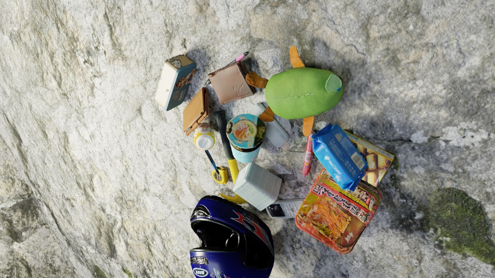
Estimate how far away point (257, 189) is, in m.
1.002
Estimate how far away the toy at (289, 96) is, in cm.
86.4
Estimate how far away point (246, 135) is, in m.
0.949
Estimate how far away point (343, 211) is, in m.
0.878
